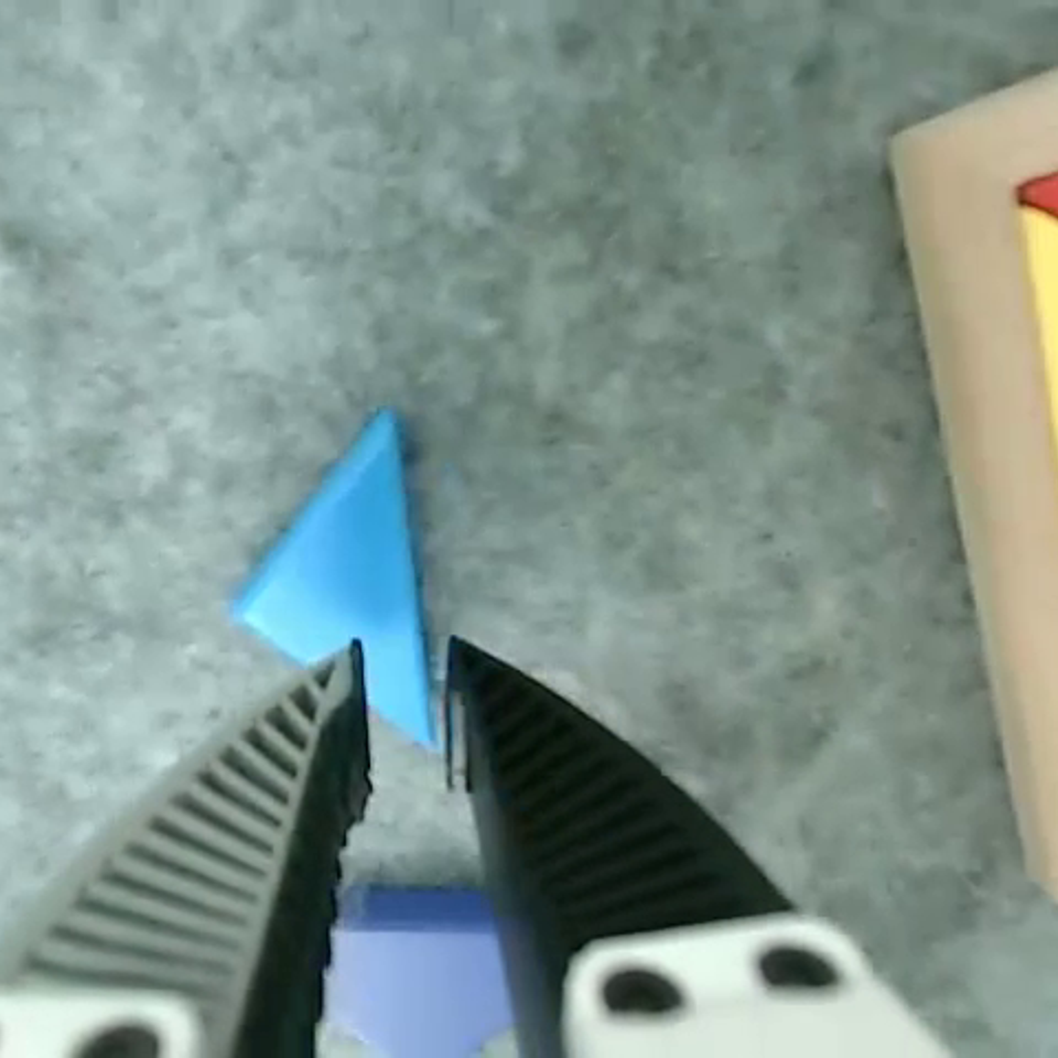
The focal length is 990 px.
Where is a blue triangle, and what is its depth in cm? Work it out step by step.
Location: (336, 583)
Edge pixels: (239, 597), (414, 576)
Size in the image = √((414 - 239)² + (597 - 576)²) = 176 px
Real size ≈ 2.4 cm
Depth = focal length · real size / size in the image = 990 · 2.4 / 176 = 13.5 cm
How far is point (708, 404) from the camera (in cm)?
13.3
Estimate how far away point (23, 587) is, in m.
0.138
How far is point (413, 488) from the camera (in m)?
0.136
